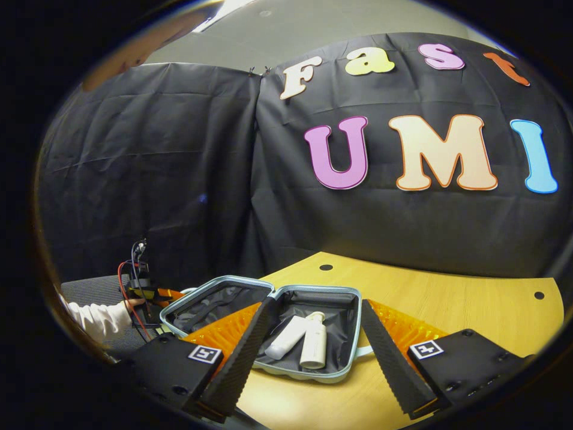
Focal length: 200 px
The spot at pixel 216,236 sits 91.9 cm from the camera.
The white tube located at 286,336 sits 29.6 cm from the camera.
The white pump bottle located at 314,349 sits 25.8 cm from the camera.
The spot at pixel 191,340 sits 7.7 cm from the camera.
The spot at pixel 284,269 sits 76.0 cm from the camera.
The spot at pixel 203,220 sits 87.3 cm from the camera.
